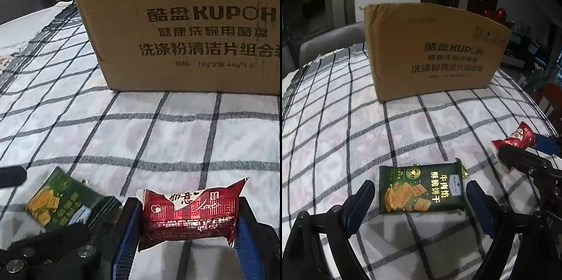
| nearest pick (the red snack packet located at column 190, row 212, pixel column 108, row 45) | The red snack packet located at column 190, row 212. |
| camera-to-open brown cardboard box located at column 215, row 19 distance | 17.5 cm. |
| viewer distance to pixel column 159, row 36 | 20.5 cm. |
| the red snack packet located at column 190, row 212–the open brown cardboard box located at column 215, row 19 distance | 15.0 cm. |
| measured depth of pixel column 268, row 78 | 20.3 cm. |
